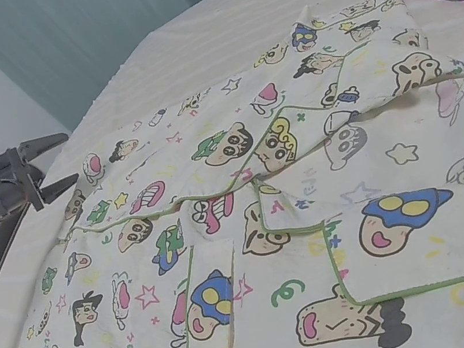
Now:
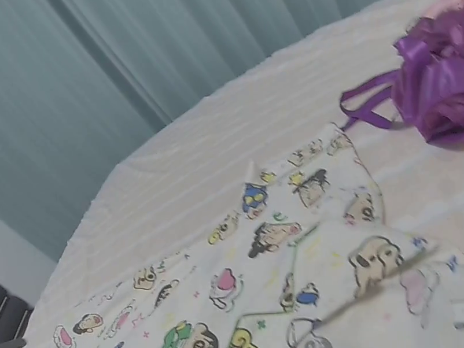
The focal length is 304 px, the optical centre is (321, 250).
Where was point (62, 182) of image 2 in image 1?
[88, 51]
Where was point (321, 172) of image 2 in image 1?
[373, 22]
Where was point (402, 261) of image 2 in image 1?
[440, 73]
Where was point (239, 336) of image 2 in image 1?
[278, 124]
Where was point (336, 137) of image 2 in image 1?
out of view
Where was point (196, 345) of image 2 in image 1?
[231, 140]
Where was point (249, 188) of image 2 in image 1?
[300, 27]
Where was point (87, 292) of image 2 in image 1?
[115, 131]
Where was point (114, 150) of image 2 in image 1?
[147, 21]
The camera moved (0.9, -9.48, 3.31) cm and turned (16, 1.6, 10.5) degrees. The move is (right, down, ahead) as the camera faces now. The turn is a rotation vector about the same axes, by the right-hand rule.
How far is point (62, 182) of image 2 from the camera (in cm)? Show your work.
Same point in image 1: (88, 51)
Lens distortion: too large to triangulate
Depth by eye ≈ 154.0 cm
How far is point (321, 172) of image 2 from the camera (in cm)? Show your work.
Same point in image 1: (373, 22)
Lens distortion: too large to triangulate
Depth by eye ≈ 33.9 cm
